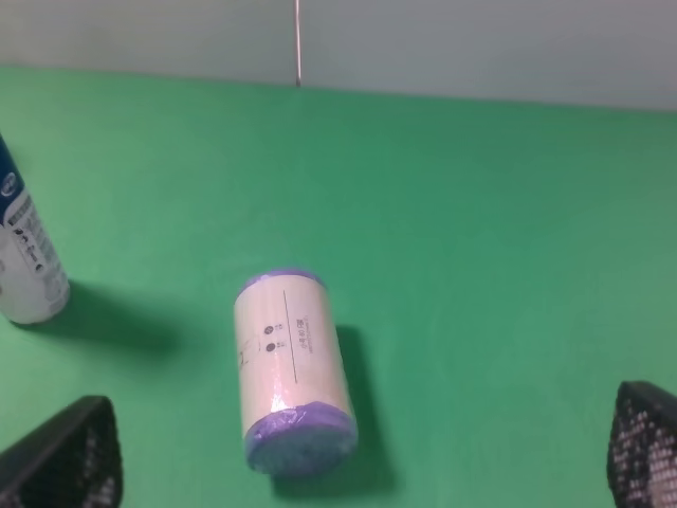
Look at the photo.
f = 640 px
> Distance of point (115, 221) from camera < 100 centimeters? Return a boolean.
true
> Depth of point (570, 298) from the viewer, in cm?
48.4 centimeters
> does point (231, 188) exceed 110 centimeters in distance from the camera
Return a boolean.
false
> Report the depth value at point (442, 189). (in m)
0.573 meters
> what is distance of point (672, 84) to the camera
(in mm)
665 millimeters
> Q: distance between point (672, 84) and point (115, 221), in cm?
56.7 centimeters
